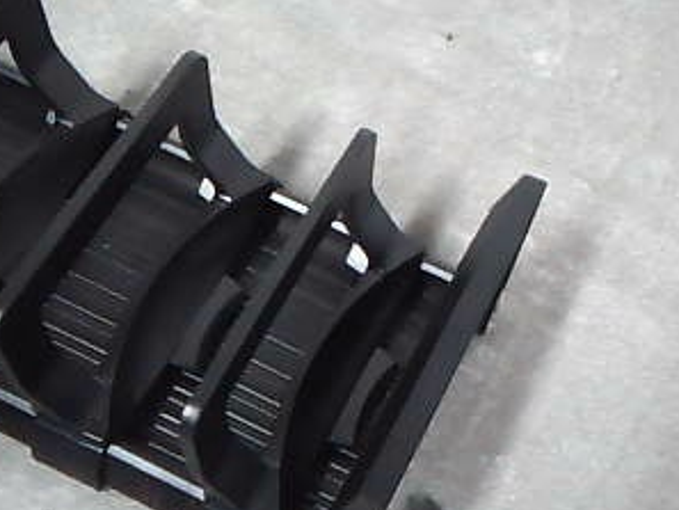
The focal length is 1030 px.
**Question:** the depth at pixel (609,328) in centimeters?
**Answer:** about 35.6 centimetres

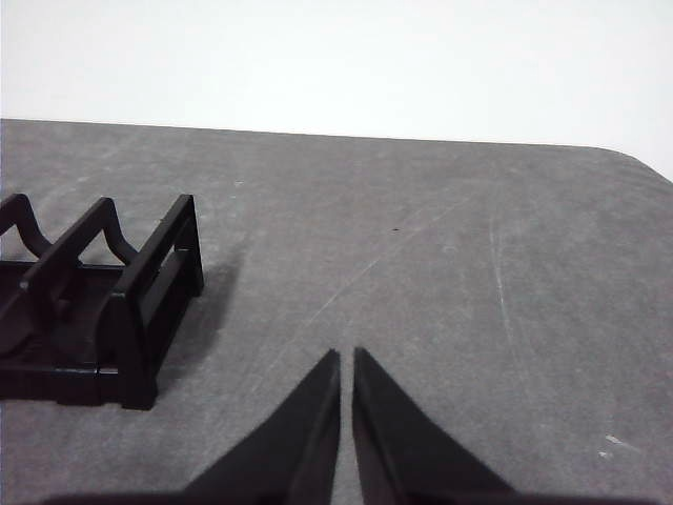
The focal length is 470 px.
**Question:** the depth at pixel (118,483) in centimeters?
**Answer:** about 22.7 centimetres

